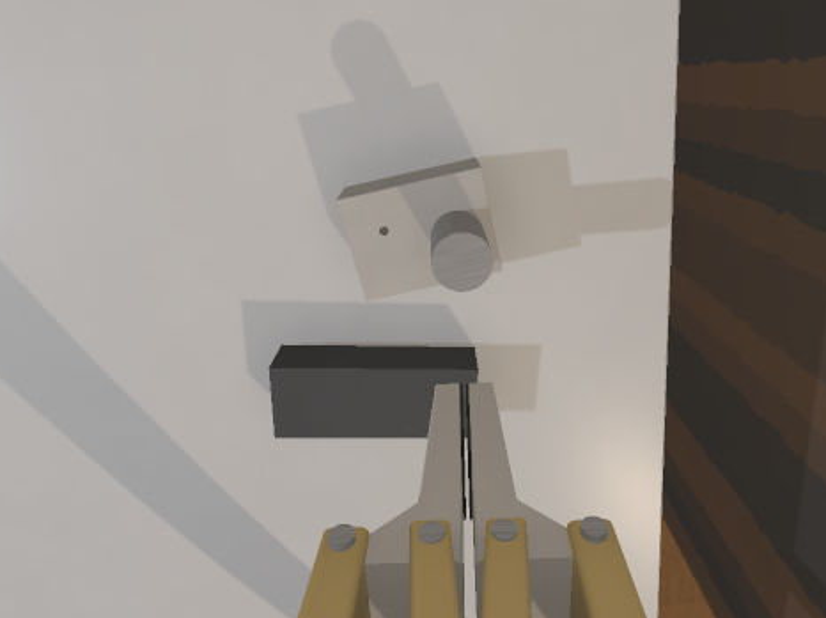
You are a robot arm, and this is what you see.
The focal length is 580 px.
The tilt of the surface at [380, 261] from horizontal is 0 degrees.
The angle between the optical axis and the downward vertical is 23 degrees.
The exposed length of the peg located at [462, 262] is 6 cm.
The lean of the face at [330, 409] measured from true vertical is 90 degrees.
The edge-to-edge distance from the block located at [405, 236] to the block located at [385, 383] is 6 cm.
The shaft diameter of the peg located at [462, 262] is 4 cm.
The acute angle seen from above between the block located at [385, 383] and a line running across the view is 1 degree.
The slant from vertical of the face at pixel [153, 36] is 90 degrees.
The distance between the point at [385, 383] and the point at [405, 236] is 12 cm.
